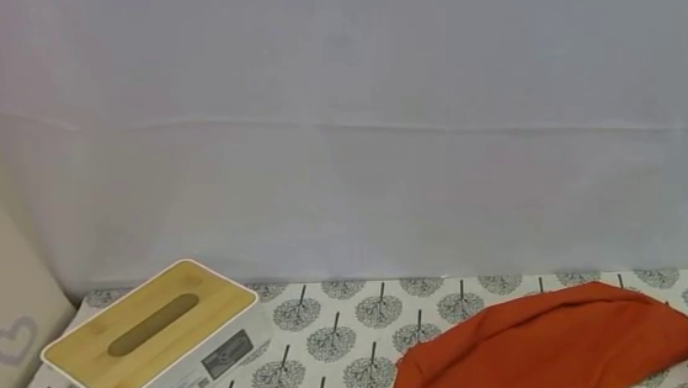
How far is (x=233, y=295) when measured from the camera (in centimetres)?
60.5

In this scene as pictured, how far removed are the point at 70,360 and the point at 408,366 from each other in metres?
0.29

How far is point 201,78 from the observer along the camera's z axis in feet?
1.75

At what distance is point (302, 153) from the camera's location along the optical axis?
57.3cm

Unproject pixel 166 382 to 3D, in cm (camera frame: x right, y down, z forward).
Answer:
(-15.2, 18.5, 55.0)

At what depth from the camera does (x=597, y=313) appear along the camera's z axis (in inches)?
20.27

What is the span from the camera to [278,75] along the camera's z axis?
0.52 meters

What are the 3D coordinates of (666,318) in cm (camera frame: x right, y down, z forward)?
(30.3, 12.9, 49.8)

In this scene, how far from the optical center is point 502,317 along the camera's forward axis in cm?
52.5

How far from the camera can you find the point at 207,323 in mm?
581

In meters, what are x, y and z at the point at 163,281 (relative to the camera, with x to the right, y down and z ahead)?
(-0.174, 0.100, 0.642)

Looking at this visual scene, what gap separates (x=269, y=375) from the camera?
1.929 feet

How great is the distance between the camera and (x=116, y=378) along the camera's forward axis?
0.54 meters
